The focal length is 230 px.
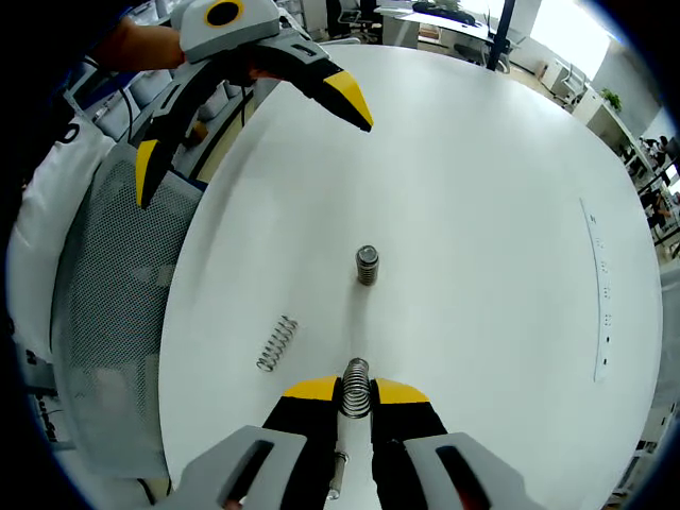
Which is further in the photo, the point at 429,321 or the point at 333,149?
the point at 333,149

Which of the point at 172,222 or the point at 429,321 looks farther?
the point at 172,222

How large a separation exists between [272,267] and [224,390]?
13.3cm

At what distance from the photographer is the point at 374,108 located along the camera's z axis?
264 mm

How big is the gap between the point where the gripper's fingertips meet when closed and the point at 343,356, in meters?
0.056

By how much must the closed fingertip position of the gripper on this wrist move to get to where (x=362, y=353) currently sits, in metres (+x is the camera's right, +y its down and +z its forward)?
(0.006, 0.006, 0.055)

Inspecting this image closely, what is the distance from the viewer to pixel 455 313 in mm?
184

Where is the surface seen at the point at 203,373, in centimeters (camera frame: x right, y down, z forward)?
(-15.0, 10.3, 17.8)

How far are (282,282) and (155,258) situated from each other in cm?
19.1

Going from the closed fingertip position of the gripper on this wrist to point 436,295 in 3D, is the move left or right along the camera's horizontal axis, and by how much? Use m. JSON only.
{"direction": "right", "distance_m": 0.072}

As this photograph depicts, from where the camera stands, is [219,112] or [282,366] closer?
[282,366]

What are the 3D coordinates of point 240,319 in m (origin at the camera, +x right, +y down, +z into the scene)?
(-0.103, 0.044, 0.193)

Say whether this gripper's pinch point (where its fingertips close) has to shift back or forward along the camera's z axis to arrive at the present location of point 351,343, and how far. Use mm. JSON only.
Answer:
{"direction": "forward", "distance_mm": 57}

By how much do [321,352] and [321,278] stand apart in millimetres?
64

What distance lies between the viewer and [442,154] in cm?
23.4

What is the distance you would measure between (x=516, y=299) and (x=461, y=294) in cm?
6.8

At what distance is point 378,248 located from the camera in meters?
0.204

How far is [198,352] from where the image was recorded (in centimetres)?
18.5

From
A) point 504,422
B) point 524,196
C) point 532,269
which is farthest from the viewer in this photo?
point 524,196

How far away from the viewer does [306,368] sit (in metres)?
0.179

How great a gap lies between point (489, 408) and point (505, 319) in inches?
3.51

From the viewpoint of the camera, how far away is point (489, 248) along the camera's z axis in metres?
0.199

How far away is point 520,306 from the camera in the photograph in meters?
0.181

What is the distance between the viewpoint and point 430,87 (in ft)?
0.932

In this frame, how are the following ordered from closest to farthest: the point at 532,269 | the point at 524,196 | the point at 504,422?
the point at 504,422 → the point at 532,269 → the point at 524,196

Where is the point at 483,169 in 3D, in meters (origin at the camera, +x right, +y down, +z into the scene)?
(0.168, -0.130, 0.227)

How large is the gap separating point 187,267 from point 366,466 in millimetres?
279
